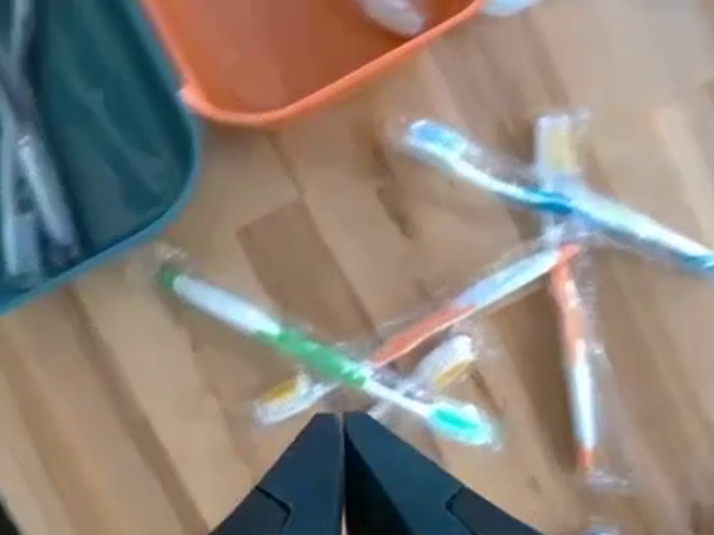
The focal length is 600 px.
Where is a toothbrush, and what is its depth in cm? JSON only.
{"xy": [453, 420], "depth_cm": 31.5}
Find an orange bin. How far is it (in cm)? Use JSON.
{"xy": [269, 56], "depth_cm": 29.5}
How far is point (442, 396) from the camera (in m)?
0.317
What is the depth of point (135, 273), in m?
0.312
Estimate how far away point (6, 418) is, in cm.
32.0
